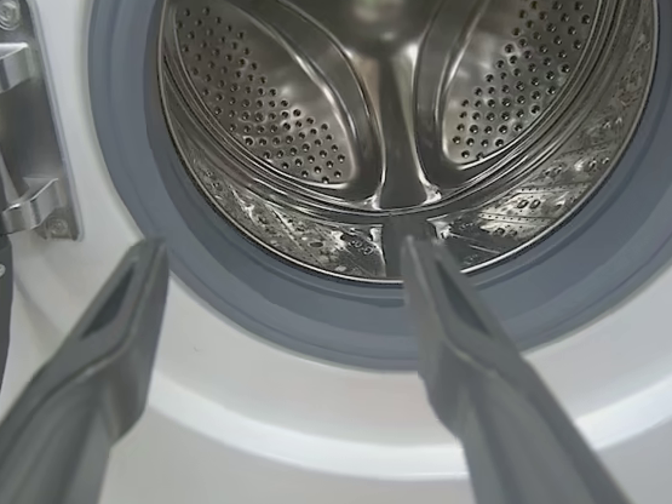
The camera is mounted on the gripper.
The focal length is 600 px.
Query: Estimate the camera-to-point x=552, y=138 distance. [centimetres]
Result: 70.1
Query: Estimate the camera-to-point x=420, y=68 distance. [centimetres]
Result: 67.3
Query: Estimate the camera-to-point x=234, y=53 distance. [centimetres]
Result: 64.1
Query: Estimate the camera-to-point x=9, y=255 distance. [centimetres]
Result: 30.6
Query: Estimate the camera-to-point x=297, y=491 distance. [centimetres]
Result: 45.0
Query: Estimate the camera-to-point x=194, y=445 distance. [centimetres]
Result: 42.7
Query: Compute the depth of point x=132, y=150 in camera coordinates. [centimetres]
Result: 33.0
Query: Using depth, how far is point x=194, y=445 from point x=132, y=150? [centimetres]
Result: 21.7
